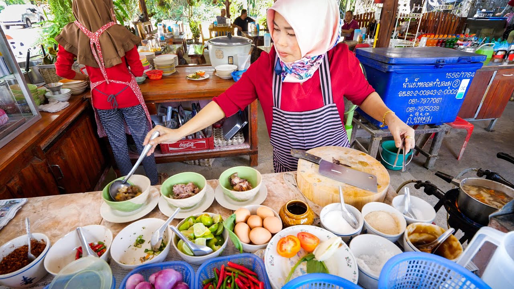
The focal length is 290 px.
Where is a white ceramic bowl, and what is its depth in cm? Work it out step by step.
Pixel: (73, 242)
Endpoints: (44, 263), (110, 230)
Size in the image = sqrt((110 - 44)^2 + (263 - 230)^2) = 74 px
Physical size ≈ 19.5 cm
Depth = focal length * physical size / size in the image = 290 * 19.5 / 74 = 76.4 cm
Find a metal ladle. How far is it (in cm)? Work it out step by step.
Pixel: (124, 182)
Endpoints: (110, 197), (158, 131)
Size in the image = sqrt((158 - 110)^2 + (197 - 131)^2) = 82 px
Physical size ≈ 26.3 cm
Depth = focal length * physical size / size in the image = 290 * 26.3 / 82 = 93.0 cm
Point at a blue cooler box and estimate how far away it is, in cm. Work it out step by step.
Pixel: (420, 80)
Endpoints: (368, 78), (470, 84)
Size in the image = sqrt((470 - 368)^2 + (84 - 78)^2) = 102 px
Physical size ≈ 64.0 cm
Depth = focal length * physical size / size in the image = 290 * 64.0 / 102 = 182.0 cm
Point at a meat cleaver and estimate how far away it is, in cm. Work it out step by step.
Pixel: (340, 171)
Endpoints: (291, 151), (377, 187)
Size in the image = sqrt((377 - 291)^2 + (187 - 151)^2) = 93 px
Physical size ≈ 30.3 cm
Depth = focal length * physical size / size in the image = 290 * 30.3 / 93 = 94.5 cm
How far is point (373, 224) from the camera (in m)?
0.822
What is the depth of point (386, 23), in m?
2.127
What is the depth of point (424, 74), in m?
1.788
